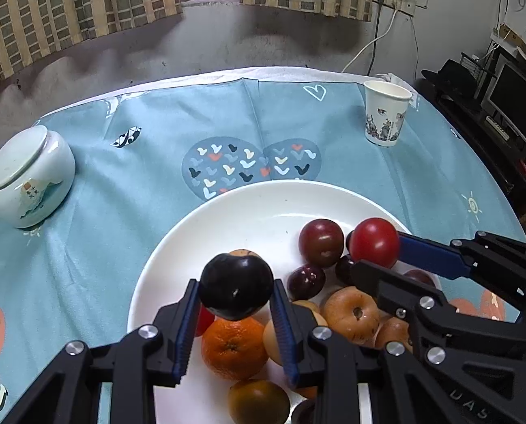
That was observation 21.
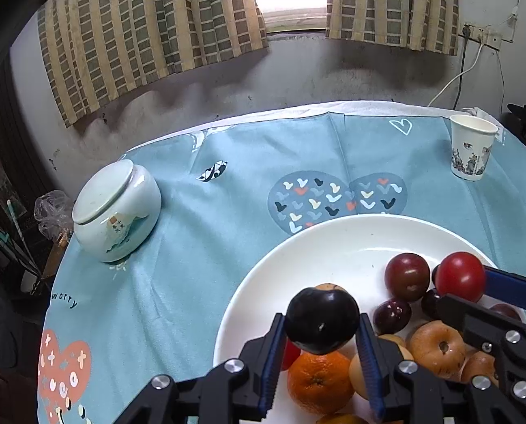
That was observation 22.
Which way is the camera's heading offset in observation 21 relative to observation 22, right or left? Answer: right
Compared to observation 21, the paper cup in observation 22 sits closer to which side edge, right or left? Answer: right
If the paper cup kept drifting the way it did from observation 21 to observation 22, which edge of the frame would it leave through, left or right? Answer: right
